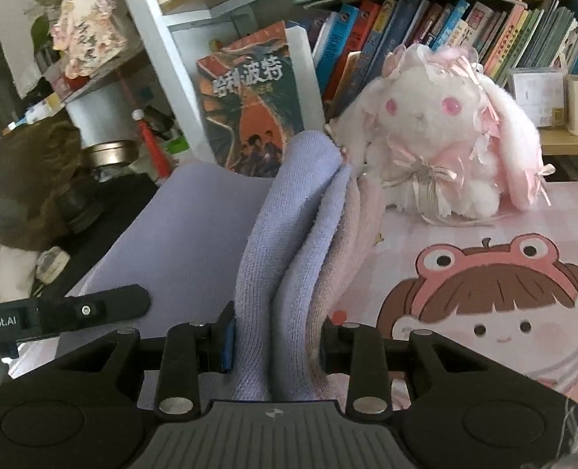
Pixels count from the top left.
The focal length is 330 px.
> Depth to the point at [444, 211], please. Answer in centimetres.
30.5 centimetres
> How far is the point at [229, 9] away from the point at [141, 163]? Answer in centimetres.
38.6 centimetres
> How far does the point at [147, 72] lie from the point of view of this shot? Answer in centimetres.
77.6 centimetres
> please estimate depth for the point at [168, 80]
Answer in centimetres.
42.7 centimetres
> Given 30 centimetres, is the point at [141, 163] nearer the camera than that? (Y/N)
N
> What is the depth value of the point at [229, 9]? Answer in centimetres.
45.8 centimetres
